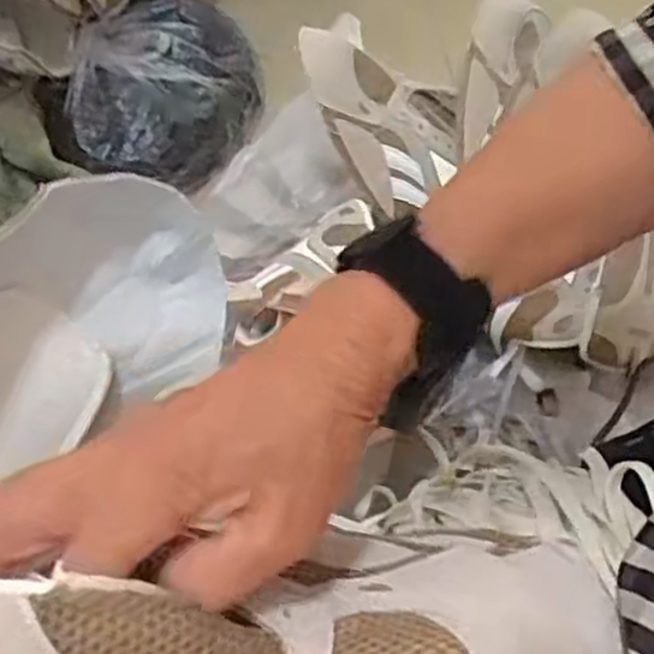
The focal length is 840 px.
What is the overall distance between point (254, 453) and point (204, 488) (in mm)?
17

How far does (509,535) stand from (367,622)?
6.9 centimetres

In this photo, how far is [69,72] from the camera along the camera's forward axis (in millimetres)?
959

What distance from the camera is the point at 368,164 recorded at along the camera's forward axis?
0.620 metres

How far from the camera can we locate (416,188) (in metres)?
0.618

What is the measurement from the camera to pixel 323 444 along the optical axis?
10.93 inches

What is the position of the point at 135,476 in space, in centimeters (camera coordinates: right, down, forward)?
(-5.5, 4.3, 26.9)

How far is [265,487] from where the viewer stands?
0.270 m

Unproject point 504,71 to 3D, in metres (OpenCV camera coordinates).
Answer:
(0.137, -0.198, 0.619)

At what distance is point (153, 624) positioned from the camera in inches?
10.32

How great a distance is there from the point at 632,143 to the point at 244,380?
0.537 ft

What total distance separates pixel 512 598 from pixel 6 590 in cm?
15.4

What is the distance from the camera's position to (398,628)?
28.7cm

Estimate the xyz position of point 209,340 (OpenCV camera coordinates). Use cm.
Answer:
(-6.0, 0.6, 47.6)

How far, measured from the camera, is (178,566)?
275 mm

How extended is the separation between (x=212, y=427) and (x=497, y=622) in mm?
111

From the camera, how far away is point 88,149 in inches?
37.72

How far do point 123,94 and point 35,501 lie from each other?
75.9 centimetres
